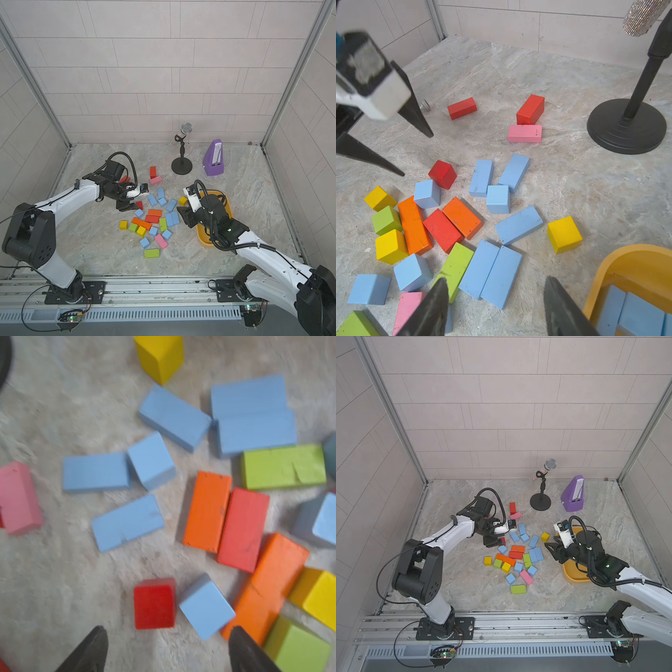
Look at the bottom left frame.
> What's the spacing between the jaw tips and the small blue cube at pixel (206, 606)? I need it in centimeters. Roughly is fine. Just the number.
5
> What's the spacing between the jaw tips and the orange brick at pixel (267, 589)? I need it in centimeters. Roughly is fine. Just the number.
9
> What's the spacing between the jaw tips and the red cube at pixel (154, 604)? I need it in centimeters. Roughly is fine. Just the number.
5
